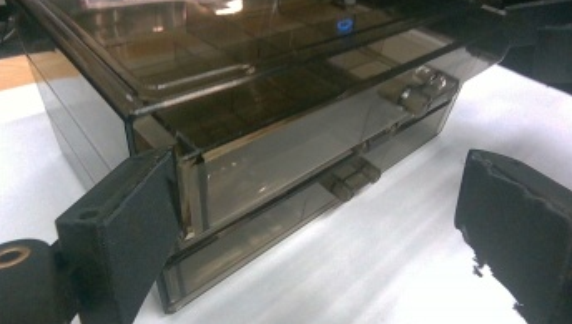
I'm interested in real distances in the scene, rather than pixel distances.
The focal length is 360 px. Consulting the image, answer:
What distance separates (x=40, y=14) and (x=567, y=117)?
1.327ft

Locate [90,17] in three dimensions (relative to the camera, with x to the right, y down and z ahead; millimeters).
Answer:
(-98, -73, 180)

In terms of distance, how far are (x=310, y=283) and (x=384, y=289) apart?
3.7 centimetres

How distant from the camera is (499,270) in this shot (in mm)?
83

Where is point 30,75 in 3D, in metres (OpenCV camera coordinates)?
(-0.226, -0.076, 0.315)

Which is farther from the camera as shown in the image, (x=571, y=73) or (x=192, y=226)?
(x=571, y=73)

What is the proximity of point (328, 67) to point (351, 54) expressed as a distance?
0.01 m

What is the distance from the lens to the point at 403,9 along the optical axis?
9.87 inches

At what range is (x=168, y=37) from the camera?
21.1 cm

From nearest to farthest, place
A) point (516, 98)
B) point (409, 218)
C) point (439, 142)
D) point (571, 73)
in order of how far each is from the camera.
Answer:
point (571, 73) → point (409, 218) → point (439, 142) → point (516, 98)

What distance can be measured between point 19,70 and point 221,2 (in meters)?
0.22

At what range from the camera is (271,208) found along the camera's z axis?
0.541 ft

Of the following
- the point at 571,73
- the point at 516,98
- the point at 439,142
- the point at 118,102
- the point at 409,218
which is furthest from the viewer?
the point at 516,98

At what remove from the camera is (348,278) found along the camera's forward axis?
7.08 inches

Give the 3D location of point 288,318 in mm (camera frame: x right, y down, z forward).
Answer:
(1, 70, 162)

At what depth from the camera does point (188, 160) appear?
0.09 metres

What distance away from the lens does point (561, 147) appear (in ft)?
0.96

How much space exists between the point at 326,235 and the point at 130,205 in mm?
144

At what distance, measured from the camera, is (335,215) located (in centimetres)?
21.0

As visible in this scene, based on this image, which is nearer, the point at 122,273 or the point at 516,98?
the point at 122,273

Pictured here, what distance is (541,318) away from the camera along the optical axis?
71mm

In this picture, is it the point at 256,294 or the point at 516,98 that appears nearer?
the point at 256,294
